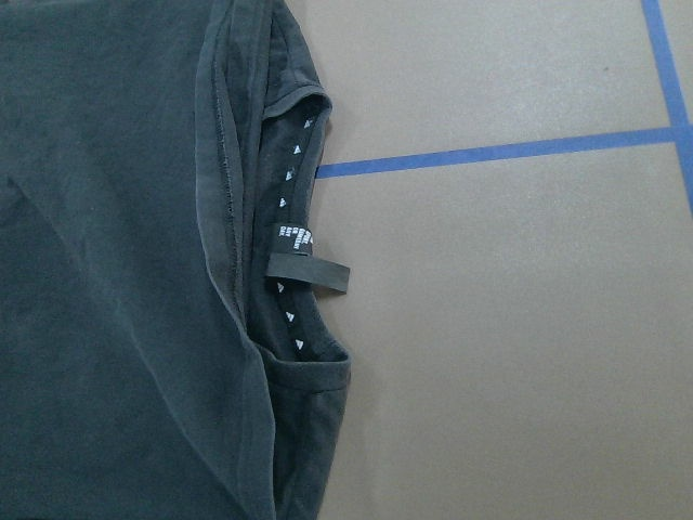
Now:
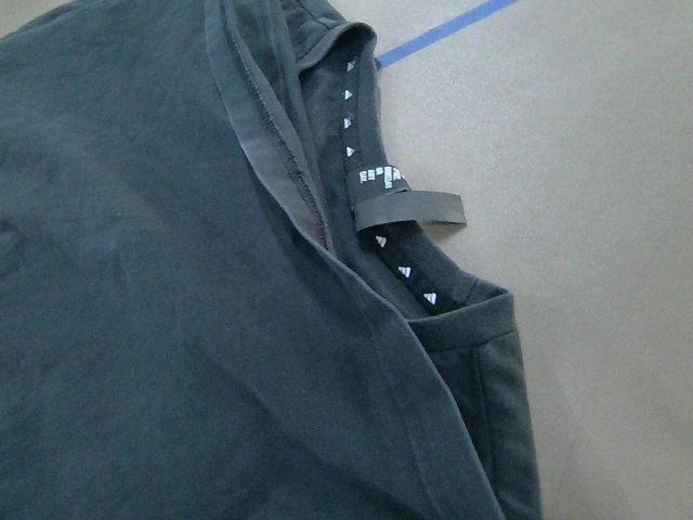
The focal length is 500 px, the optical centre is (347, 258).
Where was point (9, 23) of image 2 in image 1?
out of view
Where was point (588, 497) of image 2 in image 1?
out of view
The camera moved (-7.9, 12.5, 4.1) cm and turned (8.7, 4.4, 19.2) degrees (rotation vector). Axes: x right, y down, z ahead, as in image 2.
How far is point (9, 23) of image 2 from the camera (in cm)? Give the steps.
Same point in image 1: out of view, so can't triangulate
Depth by eye: about 43.9 cm
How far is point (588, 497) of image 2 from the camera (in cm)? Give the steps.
Same point in image 1: out of view, so can't triangulate
Depth by eye: about 18.3 cm
